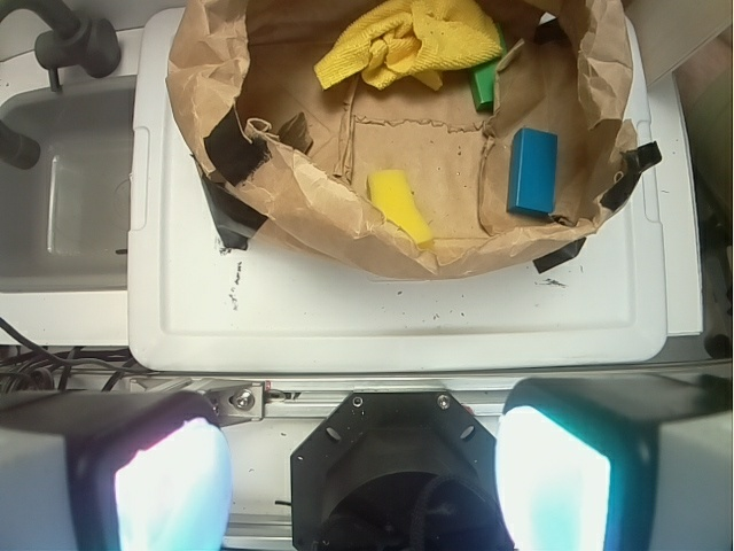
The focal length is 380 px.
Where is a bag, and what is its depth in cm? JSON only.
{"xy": [311, 195], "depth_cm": 16.8}
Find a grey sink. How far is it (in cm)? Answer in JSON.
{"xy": [63, 195], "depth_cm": 36.4}
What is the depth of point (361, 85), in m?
0.296
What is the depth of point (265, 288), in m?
0.288
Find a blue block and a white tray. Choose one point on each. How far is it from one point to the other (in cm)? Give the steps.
Blue block: at (533, 171), depth ≈ 27.2 cm
White tray: at (379, 311), depth ≈ 28.5 cm
Offset in the image plane ≈ 15.3 cm
Depth offset = 28.5 - 27.2 = 1.3 cm
Total distance = sqrt(offset in the image plane^2 + depth offset^2) = sqrt(15.3^2 + 1.3^2) = 15.4 cm
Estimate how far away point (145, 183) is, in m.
0.295
